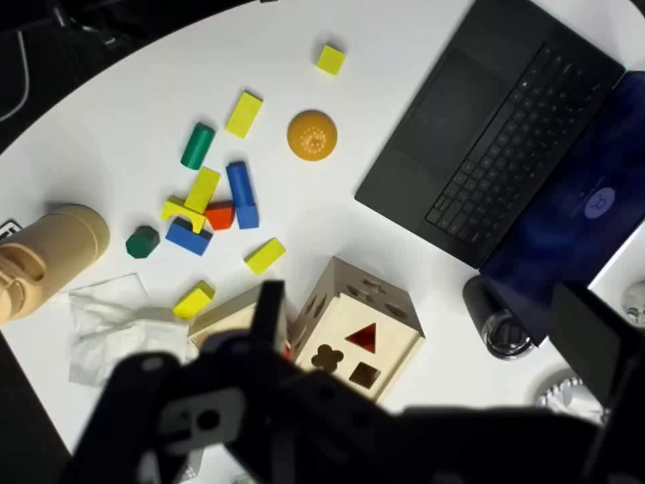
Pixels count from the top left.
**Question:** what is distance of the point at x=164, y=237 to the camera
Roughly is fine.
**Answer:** 77 cm

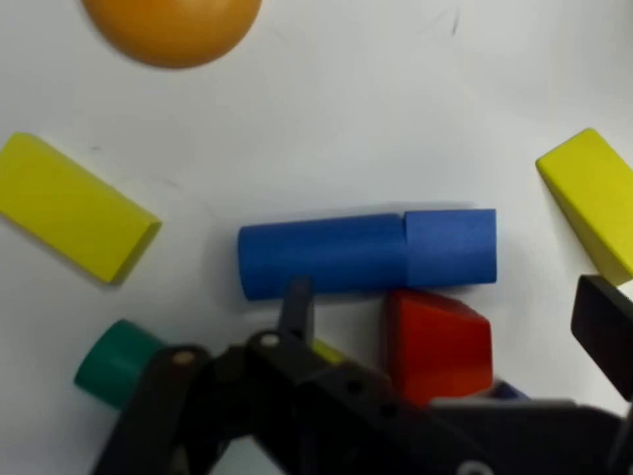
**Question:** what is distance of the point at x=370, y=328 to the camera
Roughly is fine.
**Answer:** 20 cm

